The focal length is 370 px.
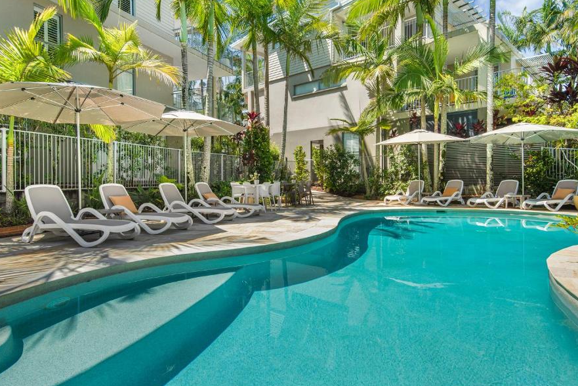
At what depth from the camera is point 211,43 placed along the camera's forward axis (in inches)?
453

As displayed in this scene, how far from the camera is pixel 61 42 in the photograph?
12329 millimetres

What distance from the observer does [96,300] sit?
3.98 m

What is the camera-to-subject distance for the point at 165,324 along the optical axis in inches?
138

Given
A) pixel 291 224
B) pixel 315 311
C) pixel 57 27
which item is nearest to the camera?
pixel 315 311

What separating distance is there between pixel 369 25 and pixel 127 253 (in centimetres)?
1553

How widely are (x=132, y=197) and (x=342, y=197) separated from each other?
10214mm

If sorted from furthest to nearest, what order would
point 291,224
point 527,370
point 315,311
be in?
point 291,224
point 315,311
point 527,370

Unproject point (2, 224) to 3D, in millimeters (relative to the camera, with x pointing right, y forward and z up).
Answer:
(-5597, 6925, -622)

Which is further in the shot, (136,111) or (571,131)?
(571,131)

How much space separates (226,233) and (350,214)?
4.69 m

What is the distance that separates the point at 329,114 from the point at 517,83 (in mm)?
8799

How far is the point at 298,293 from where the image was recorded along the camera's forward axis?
4.48m

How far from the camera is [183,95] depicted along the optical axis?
1149 cm

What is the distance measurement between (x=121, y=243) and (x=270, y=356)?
4058 millimetres

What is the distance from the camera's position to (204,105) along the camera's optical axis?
1622 cm

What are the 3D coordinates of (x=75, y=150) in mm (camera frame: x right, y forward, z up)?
(-6020, 10107, 1192)

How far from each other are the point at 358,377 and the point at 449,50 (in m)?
18.6

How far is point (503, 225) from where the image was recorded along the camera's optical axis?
1023cm

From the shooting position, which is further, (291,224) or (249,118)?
(249,118)

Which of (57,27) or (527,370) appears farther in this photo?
(57,27)

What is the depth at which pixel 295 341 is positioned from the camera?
128 inches

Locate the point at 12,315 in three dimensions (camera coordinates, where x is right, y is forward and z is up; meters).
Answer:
(-2.62, 3.35, -1.16)
